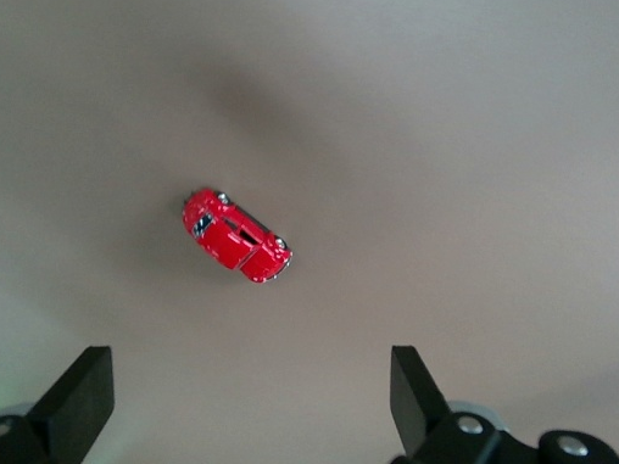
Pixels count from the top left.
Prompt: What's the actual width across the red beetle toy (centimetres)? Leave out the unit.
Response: 4.8

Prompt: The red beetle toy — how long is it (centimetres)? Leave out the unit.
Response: 10.6

